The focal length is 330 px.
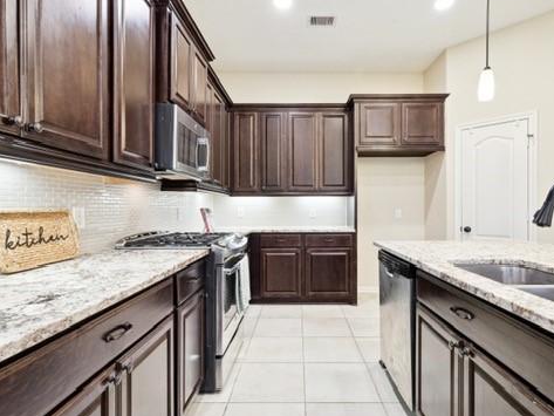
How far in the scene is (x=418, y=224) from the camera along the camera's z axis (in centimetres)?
445

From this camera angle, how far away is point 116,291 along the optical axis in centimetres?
114

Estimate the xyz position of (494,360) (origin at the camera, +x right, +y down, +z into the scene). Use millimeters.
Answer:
(698, 487, 1014)

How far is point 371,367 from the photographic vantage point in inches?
96.1

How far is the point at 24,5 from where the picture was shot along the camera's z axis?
1144mm

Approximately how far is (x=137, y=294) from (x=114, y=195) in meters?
1.25

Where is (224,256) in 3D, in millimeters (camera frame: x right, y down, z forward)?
(-346, 323, 2253)

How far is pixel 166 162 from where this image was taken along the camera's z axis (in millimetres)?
2125

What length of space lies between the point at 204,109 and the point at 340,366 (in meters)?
2.39

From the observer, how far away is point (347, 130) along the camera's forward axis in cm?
425

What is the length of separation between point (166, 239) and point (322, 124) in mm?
2596

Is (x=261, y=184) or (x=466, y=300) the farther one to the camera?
(x=261, y=184)

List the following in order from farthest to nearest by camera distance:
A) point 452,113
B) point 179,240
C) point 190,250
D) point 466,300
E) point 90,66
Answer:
point 452,113
point 179,240
point 190,250
point 90,66
point 466,300

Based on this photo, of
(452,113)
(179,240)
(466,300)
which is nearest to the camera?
(466,300)

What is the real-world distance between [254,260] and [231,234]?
46.2 inches

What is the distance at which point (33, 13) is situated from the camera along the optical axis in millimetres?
1184

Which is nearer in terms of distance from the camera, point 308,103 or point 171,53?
point 171,53

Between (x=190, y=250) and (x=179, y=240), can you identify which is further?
(x=179, y=240)

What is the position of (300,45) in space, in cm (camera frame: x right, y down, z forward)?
(28, -191, 392)

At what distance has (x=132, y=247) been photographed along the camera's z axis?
2236 mm

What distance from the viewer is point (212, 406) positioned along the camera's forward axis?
6.66 ft

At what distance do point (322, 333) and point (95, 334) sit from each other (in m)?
2.47

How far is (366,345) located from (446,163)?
2400 mm
